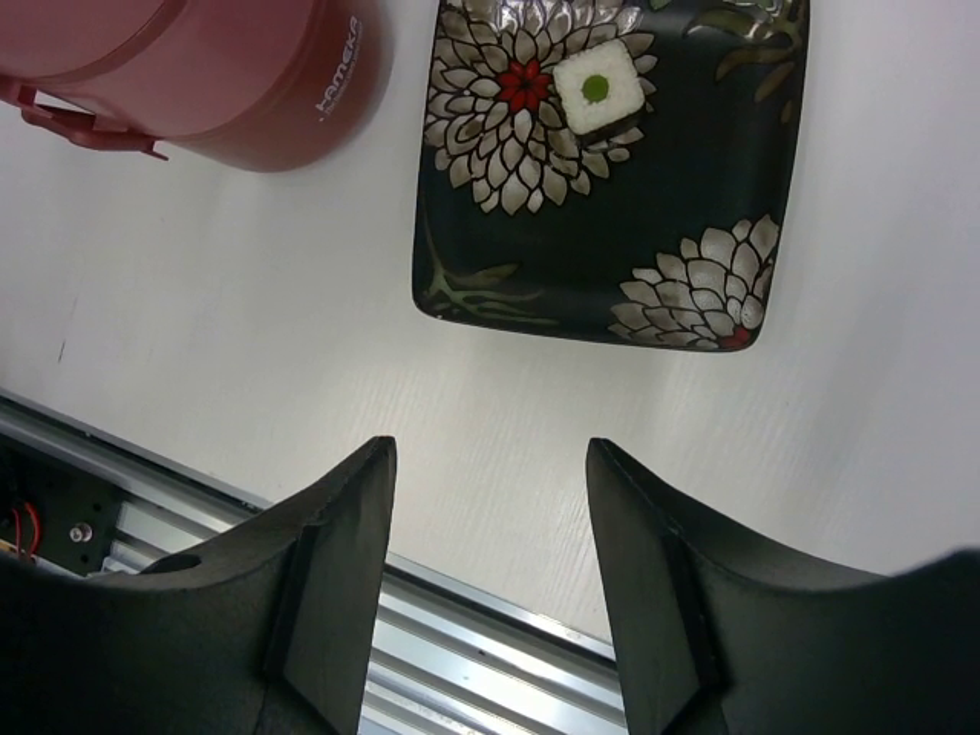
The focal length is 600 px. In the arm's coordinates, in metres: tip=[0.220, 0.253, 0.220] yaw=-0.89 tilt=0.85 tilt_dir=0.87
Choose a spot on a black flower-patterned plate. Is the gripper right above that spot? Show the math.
Black flower-patterned plate: pixel (631, 238)
Going straight down, the gripper lands at: (569, 390)
Error right in the picture ≈ 0.036 m
Error up in the picture ≈ 0.086 m
Picture right, in the arm's axes = (cos(yaw), sin(yaw)) = (cos(-0.89), sin(-0.89)) = (0.629, -0.777)
Picture up, in the arm's axes = (-sin(yaw), cos(yaw)) = (0.777, 0.629)
Move = error right × picture right + error up × picture up = 0.036 × (0.629, -0.777) + 0.086 × (0.777, 0.629) = (0.089, 0.026) m
Target = tip + move = (0.220, 0.253) + (0.089, 0.026) = (0.309, 0.279) m
Distance to move = √(0.089² + 0.026²) = 0.093 m
Lined up (within 0.02 m)? 0.093 ≥ 0.02, so no
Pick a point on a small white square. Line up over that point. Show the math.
Small white square: pixel (597, 83)
Going straight down, the gripper lands at: (569, 390)
Error right in the picture ≈ 0.019 m
Error up in the picture ≈ 0.161 m
Picture right, in the arm's axes = (cos(yaw), sin(yaw)) = (cos(-0.89), sin(-0.89)) = (0.629, -0.777)
Picture up, in the arm's axes = (-sin(yaw), cos(yaw)) = (0.777, 0.629)
Move = error right × picture right + error up × picture up = 0.019 × (0.629, -0.777) + 0.161 × (0.777, 0.629) = (0.137, 0.087) m
Target = tip + move = (0.220, 0.253) + (0.137, 0.087) = (0.357, 0.340) m
Distance to move = √(0.137² + 0.087²) = 0.162 m
Lined up to begin with (within 0.02 m)? 0.162 ≥ 0.02, so no
